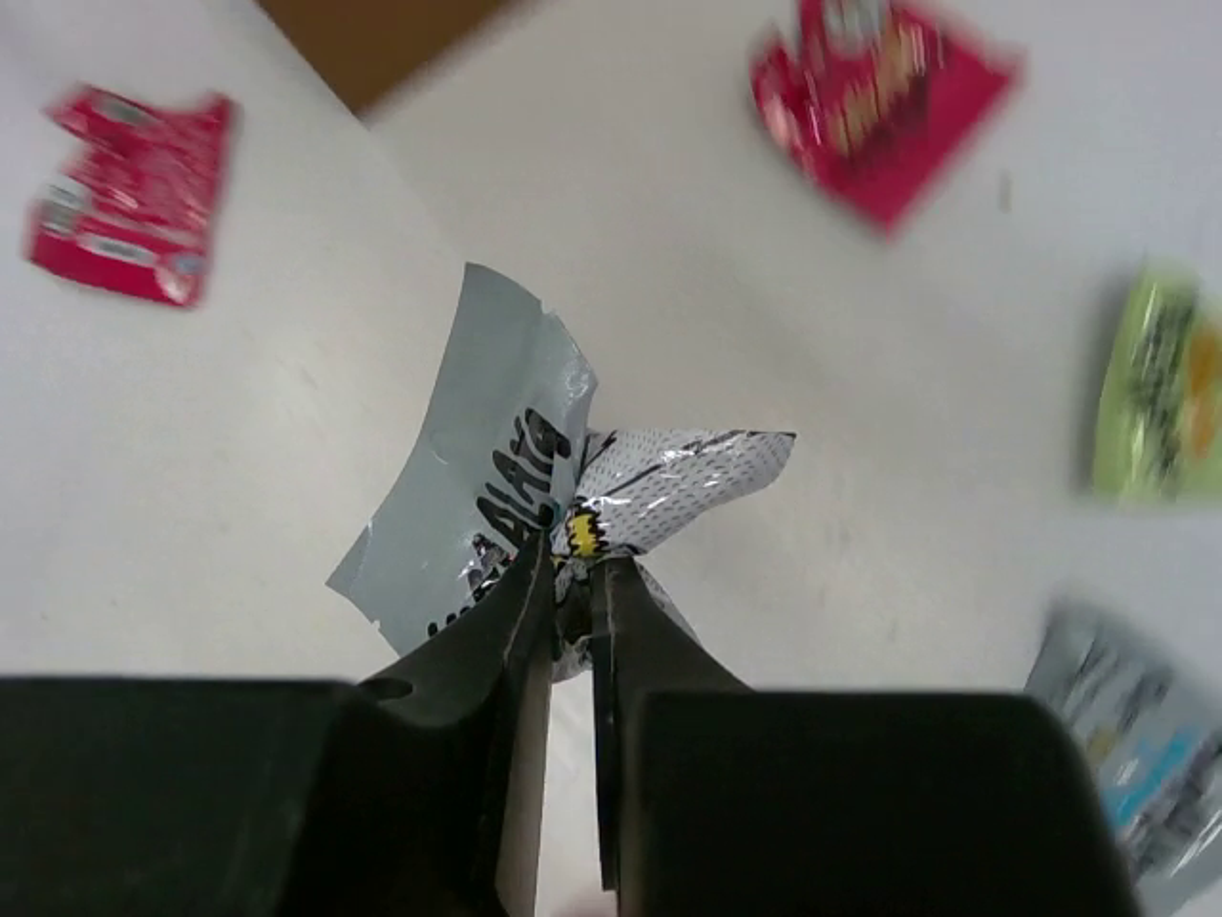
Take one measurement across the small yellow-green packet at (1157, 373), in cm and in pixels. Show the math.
True span: about 8.5 cm
Opposite edges: (1157, 272), (1157, 499)
Apparent span = 499 - 272 = 227 px
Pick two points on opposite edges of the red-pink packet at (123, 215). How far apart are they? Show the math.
True span: about 8.9 cm
Opposite edges: (110, 290), (143, 105)
Apparent span = sqrt((143 - 110)^2 + (290 - 105)^2) = 188 px
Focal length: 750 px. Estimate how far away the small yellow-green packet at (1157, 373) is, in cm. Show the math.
Depth = focal length * true span / apparent span = 750 * 8.5 / 227 = 28.1 cm
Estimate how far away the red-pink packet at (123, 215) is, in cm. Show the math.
Depth = focal length * true span / apparent span = 750 * 8.9 / 188 = 35.5 cm
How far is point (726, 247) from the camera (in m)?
0.315
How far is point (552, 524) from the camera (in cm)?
14.1
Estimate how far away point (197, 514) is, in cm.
34.3
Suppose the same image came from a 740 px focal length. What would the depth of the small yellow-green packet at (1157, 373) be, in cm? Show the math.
Depth = focal length * true span / apparent span = 740 * 8.5 / 227 = 27.7 cm
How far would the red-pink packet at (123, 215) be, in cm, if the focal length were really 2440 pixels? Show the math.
Depth = focal length * true span / apparent span = 2440 * 8.9 / 188 = 115.5 cm
